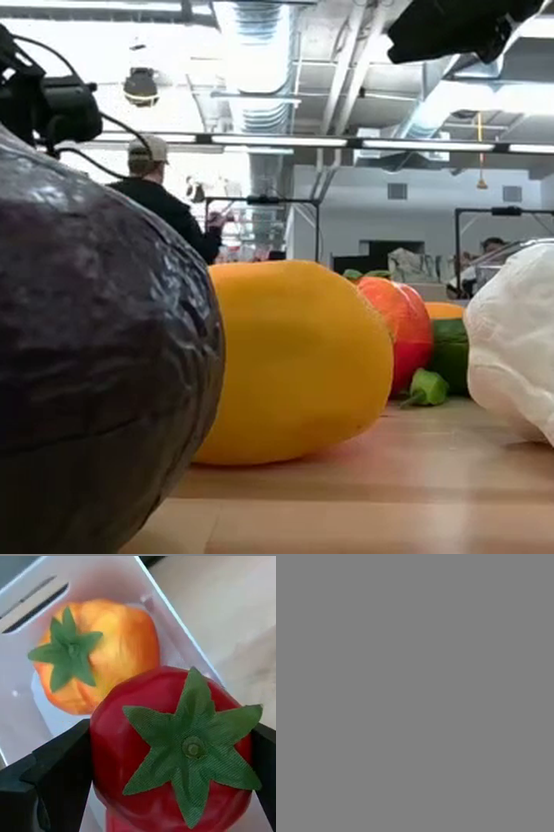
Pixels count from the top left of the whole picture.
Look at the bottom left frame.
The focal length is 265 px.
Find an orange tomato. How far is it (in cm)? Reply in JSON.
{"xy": [92, 653], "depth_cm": 14.3}
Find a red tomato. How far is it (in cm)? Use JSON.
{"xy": [170, 746], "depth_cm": 7.9}
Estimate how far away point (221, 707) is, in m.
0.085
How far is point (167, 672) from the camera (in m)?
0.092
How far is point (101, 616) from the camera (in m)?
0.143
